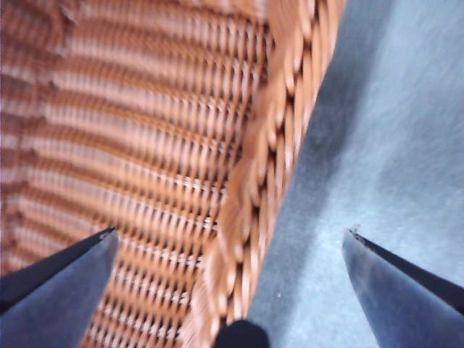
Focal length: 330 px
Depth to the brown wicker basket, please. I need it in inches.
7.4
